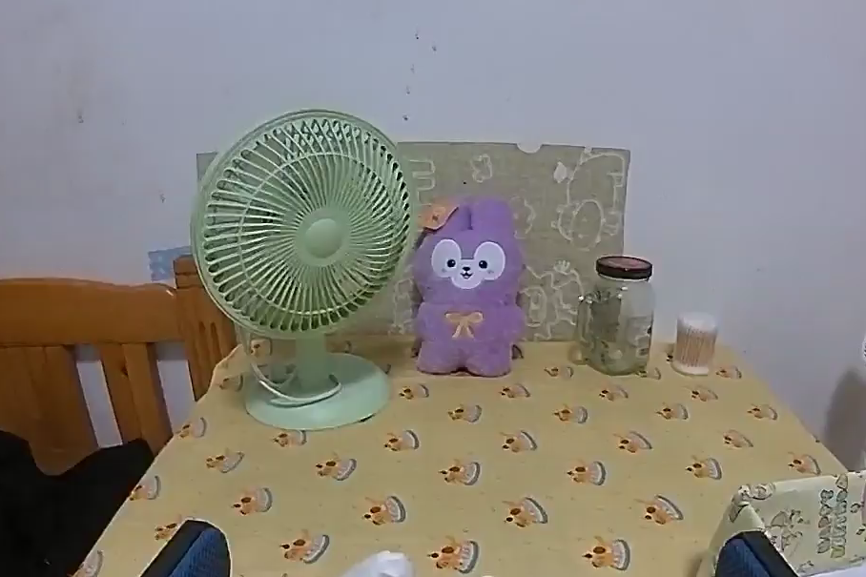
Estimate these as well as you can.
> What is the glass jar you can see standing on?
The table with the patterned yellow cloth
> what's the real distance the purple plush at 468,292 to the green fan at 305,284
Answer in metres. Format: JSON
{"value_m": 0.248}
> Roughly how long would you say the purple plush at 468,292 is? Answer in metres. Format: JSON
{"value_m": 0.224}
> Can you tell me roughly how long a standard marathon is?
A standard marathon is about 42.2 kilometres long.
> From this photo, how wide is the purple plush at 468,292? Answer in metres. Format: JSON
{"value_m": 0.138}
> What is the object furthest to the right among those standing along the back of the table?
A container of cotton swabs
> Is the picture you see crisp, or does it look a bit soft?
It looks a bit soft and grainy, though the main objects are still easy to make out.
